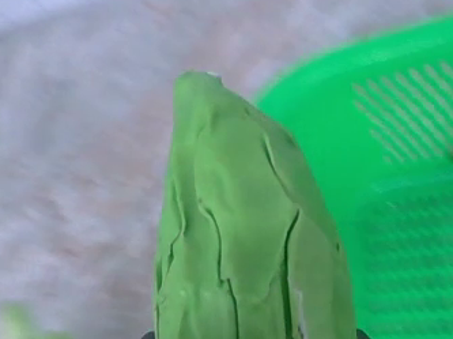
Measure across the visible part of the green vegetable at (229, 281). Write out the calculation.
Actual size ≈ 3.1 cm
Edge pixels: (155, 281), (348, 281)
Size in pixels = 348 − 155 = 193 px
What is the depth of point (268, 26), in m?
0.446
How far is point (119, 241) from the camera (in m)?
0.432
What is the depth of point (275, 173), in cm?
8.8
